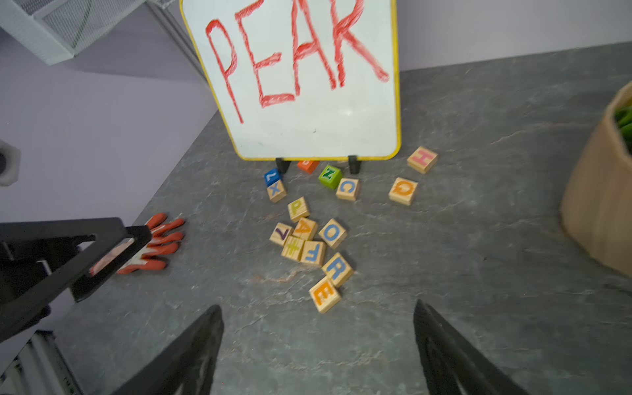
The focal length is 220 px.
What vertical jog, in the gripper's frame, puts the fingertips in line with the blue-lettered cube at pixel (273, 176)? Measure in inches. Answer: Down: 3.0 inches.
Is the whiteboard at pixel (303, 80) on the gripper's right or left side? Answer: Left.
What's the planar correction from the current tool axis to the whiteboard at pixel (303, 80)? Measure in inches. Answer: Left: 0.9 inches, then up: 3.2 inches.
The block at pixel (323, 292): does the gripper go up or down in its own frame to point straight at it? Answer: Down.
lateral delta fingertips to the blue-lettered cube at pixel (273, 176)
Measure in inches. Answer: Left: 3.5 inches.
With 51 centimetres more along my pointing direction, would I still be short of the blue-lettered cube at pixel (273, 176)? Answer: No.
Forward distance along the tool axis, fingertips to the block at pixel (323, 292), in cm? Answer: 13.8 centimetres.
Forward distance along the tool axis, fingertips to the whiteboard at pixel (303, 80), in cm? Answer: 30.8 centimetres.
